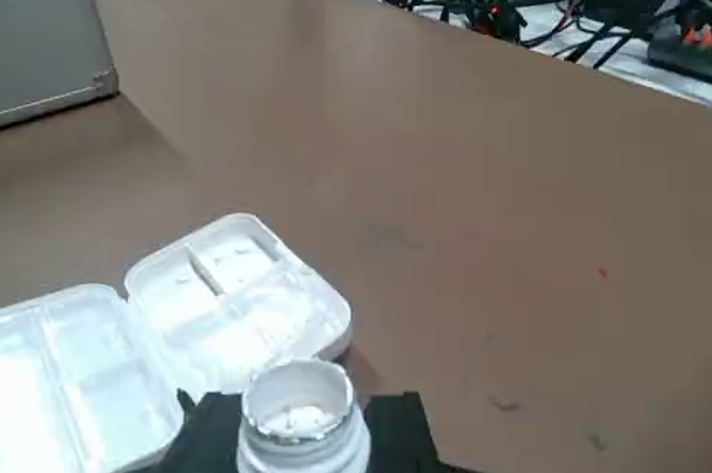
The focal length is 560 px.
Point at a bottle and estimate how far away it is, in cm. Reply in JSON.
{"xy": [300, 449], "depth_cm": 10.8}
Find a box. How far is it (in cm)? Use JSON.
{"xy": [109, 354], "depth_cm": 24.0}
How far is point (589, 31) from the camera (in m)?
0.590
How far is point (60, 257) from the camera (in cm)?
31.7
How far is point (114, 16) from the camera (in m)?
0.683
